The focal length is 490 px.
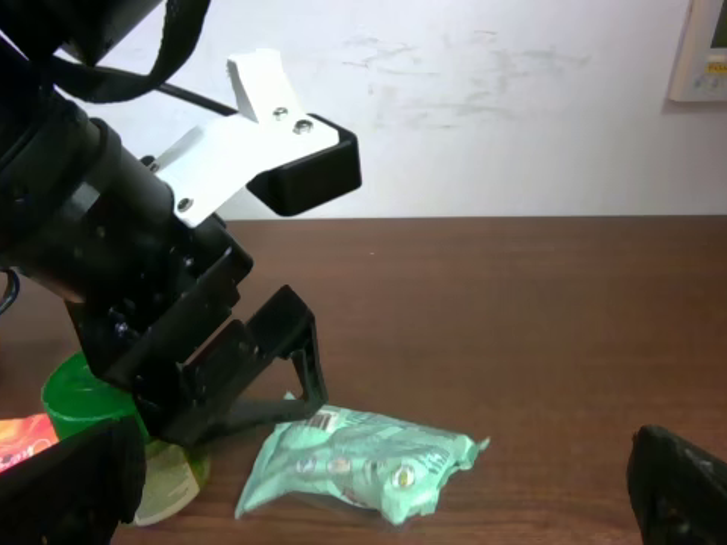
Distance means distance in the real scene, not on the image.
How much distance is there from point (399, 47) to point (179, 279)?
44.7 cm

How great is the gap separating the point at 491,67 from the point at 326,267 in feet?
0.938

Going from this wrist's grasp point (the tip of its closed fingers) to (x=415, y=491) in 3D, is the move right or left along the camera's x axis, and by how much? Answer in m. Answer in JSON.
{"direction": "right", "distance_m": 0.023}

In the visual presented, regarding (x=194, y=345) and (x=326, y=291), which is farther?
(x=326, y=291)

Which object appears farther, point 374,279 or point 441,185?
point 441,185

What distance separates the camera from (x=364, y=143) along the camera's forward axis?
0.586 m

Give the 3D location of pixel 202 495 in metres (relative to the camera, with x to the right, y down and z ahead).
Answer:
(-0.093, 0.128, 0.283)

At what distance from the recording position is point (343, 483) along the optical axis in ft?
0.811

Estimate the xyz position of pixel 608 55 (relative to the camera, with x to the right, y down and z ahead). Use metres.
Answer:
(0.267, -0.237, 0.526)

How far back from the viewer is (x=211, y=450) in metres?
0.311

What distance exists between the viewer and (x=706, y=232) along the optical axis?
1.863 ft

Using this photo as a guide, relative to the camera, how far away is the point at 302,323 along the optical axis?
18.6cm

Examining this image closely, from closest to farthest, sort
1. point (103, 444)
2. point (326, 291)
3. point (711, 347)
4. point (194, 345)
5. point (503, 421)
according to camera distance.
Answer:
point (103, 444) < point (194, 345) < point (503, 421) < point (711, 347) < point (326, 291)

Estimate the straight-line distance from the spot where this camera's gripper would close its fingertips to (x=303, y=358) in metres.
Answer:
0.110

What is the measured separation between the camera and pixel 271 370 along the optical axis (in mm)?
378

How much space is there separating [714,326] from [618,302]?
7.6 centimetres

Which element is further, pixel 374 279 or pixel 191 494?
pixel 374 279

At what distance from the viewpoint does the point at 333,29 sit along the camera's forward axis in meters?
0.526

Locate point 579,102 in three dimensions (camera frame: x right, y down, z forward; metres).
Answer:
(0.246, -0.194, 0.552)

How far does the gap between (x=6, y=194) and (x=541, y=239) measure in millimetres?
522

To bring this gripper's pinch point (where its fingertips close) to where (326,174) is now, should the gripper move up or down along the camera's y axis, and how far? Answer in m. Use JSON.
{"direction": "up", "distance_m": 0.075}

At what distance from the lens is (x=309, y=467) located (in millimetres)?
255

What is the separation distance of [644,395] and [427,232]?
1.007 ft

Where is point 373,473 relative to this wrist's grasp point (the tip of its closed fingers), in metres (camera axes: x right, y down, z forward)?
(0.003, 0.065, 0.148)

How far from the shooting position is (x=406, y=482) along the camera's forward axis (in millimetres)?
234

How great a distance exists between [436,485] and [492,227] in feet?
1.354

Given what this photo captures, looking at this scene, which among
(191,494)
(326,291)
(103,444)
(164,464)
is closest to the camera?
(103,444)
